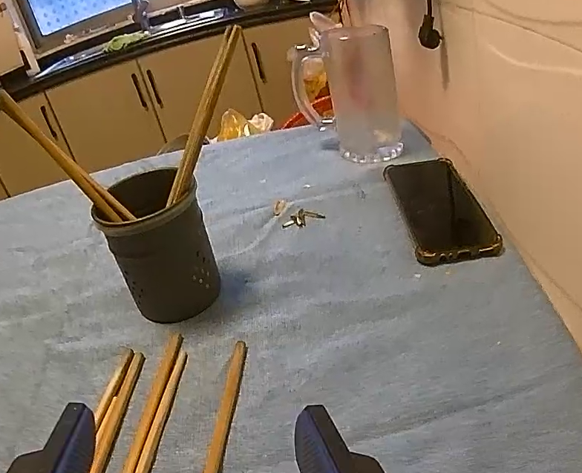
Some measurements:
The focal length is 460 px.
The Euclidean distance from the surface at (501,410) to the surface at (231,227) measures 302 mm.
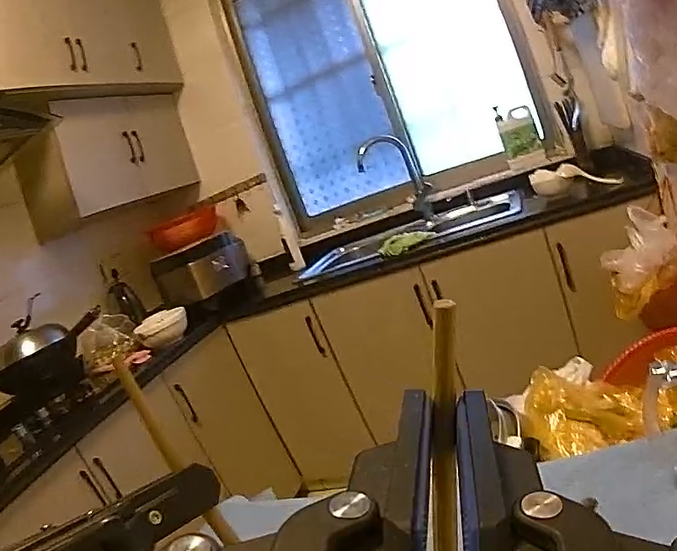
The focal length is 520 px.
The Euclidean distance from the surface at (505,86) to the surface at (373,164) measures 623 mm.
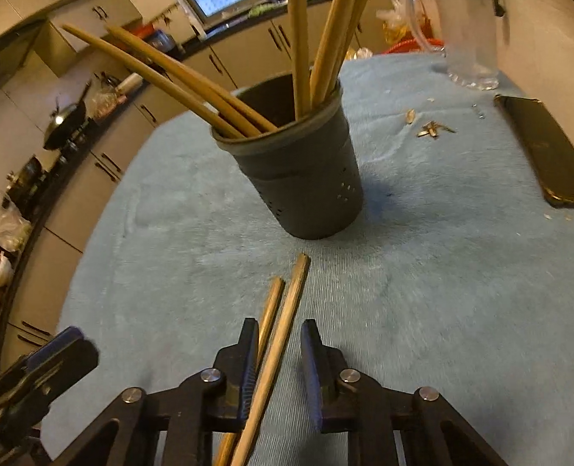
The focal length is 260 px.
The Euclidean distance from the surface at (229,304) to the surface at (235,196) measures 114 mm.
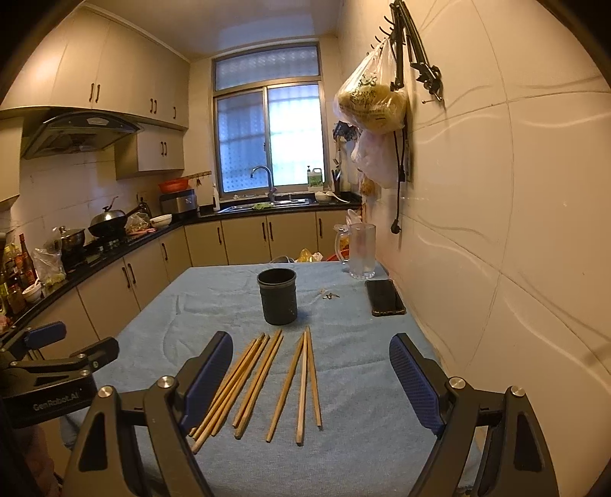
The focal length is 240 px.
The Euclidean distance from the surface at (423,214) to the surface at (453,205) measures 176 mm.
